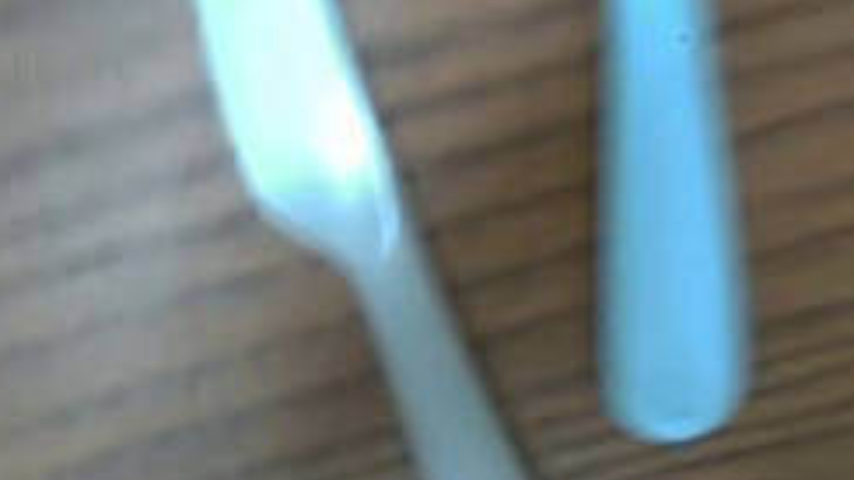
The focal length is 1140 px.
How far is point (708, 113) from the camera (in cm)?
17.9
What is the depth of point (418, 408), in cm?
19.0
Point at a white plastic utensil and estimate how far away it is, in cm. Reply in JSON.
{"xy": [285, 68], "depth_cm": 17.7}
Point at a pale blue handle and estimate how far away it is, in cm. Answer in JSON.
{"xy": [673, 243], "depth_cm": 18.0}
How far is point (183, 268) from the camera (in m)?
0.184
